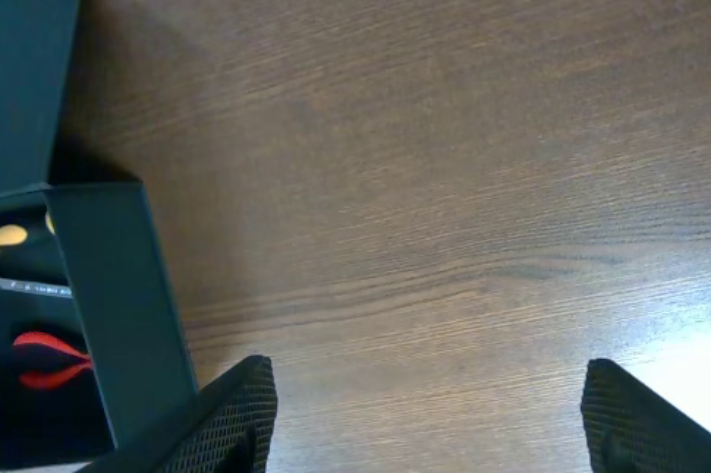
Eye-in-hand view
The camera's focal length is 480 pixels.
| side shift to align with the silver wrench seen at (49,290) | left: 31.0 cm |
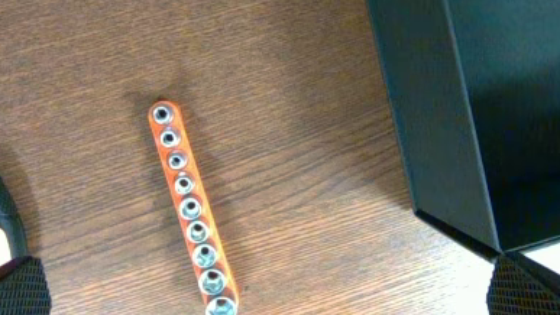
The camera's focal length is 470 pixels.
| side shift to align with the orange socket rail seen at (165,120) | left: 5.4 cm |
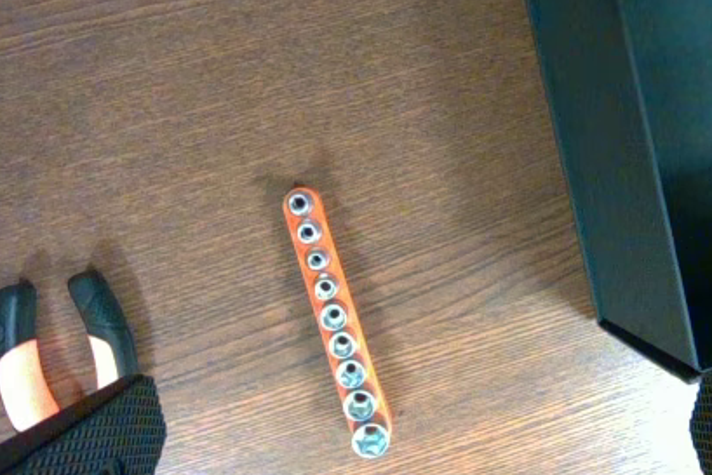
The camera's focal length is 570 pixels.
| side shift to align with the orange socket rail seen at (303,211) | left: 5.4 cm |
